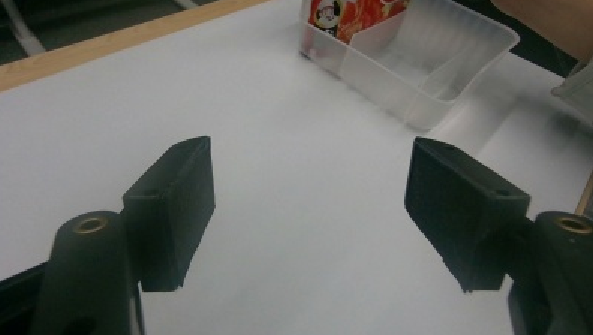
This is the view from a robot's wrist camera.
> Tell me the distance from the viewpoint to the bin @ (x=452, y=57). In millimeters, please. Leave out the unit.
394
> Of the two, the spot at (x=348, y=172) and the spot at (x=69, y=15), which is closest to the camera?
spot at (x=348, y=172)
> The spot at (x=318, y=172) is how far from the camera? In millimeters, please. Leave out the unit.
327
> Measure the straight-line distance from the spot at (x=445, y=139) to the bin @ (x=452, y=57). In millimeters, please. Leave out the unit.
101
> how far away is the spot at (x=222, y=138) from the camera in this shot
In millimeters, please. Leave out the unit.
337
